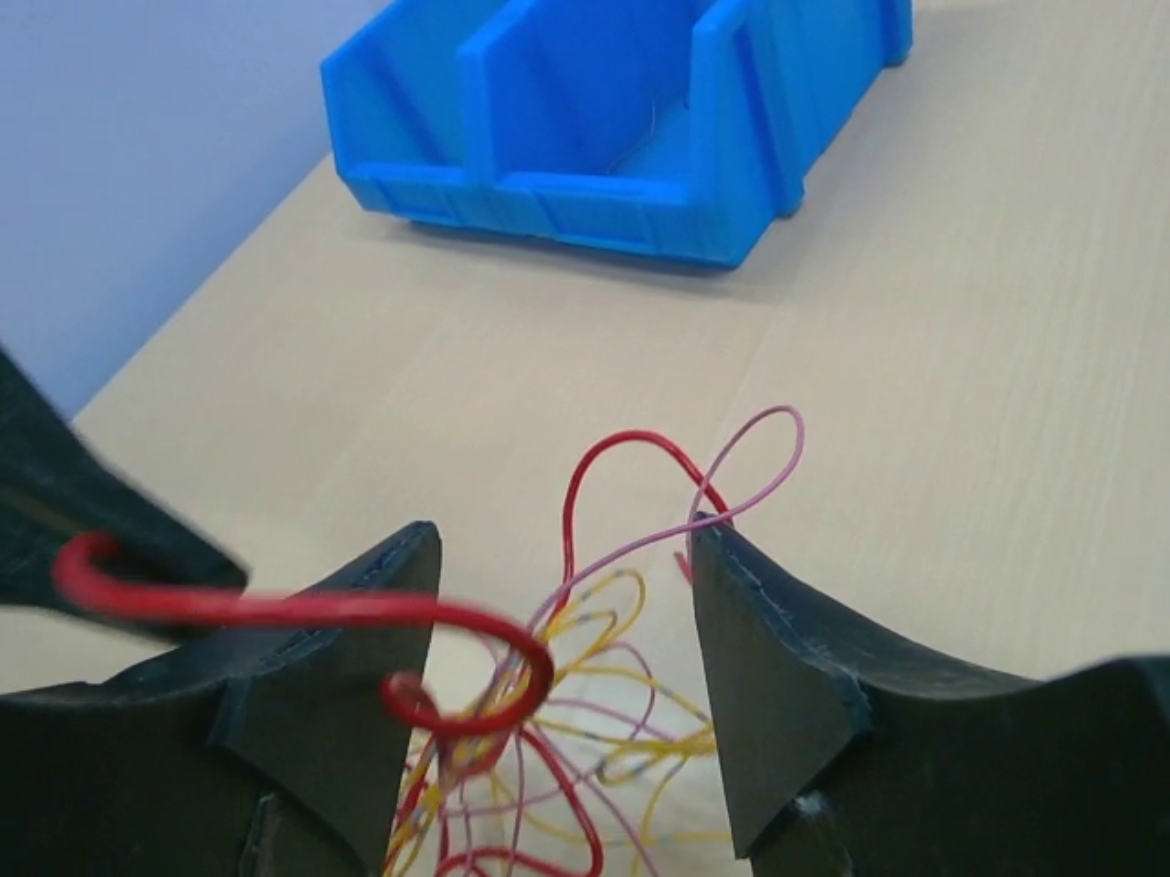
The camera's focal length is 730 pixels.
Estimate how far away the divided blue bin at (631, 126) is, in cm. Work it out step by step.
Physical span ≈ 31.5 cm
Edge pixels: (331, 133), (836, 133)
Span in pixels = 836 − 331 = 505 px
Distance from the camera = focal length × physical span / span in pixels = 730 × 31.5 / 505 = 45.5 cm
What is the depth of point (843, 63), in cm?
37.9
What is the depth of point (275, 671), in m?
0.074
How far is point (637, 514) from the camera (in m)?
0.293
